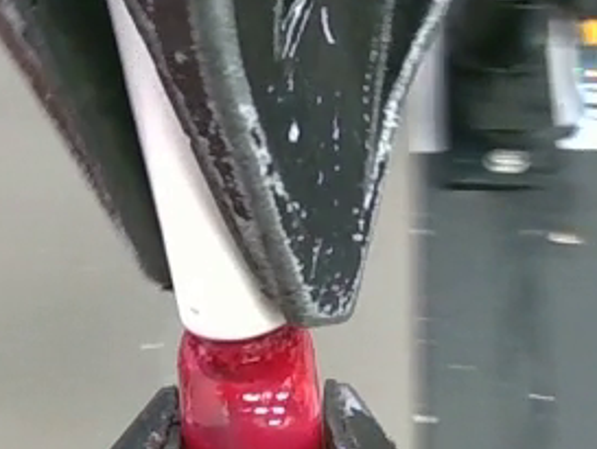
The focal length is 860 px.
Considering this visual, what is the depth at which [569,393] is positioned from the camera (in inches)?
16.55

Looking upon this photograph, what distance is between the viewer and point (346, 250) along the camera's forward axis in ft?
0.34

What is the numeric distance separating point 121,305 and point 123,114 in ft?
1.14

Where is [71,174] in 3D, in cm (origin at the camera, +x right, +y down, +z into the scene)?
(-12.5, -2.7, 46.9)

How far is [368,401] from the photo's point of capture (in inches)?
16.43

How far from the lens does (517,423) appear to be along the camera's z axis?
412mm

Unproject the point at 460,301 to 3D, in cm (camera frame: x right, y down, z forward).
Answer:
(8.3, 4.0, 44.3)

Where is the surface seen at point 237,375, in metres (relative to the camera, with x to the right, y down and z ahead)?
(-0.008, 0.019, 0.106)

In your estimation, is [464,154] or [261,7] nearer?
[261,7]

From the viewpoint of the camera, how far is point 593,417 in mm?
415

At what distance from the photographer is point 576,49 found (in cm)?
51.8

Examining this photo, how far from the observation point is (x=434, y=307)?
0.44 m

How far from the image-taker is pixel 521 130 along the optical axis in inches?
19.15

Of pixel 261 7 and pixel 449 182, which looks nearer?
pixel 261 7

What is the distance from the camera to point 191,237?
9.8 cm

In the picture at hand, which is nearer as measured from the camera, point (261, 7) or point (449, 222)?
point (261, 7)

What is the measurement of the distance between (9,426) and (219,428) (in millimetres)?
329

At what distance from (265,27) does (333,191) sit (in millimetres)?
23

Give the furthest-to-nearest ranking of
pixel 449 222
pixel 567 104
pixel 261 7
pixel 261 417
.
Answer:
pixel 567 104 → pixel 449 222 → pixel 261 417 → pixel 261 7

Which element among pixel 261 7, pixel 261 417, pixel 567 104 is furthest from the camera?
pixel 567 104

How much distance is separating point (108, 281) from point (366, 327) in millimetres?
136

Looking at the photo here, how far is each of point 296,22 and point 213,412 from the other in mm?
50
